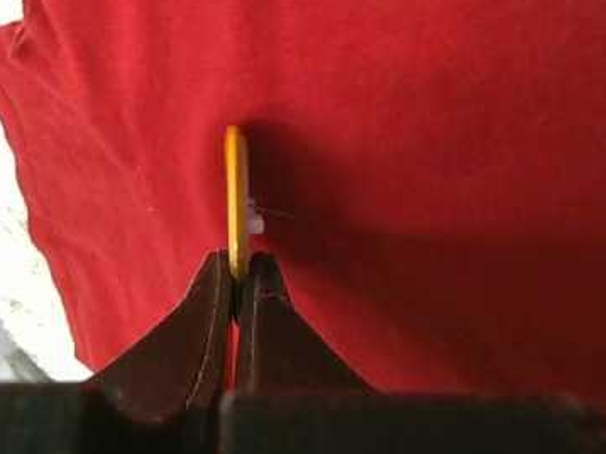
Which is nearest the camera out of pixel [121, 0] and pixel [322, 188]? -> pixel [322, 188]
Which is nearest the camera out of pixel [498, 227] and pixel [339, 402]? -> pixel [339, 402]
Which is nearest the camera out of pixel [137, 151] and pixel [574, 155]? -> pixel [574, 155]
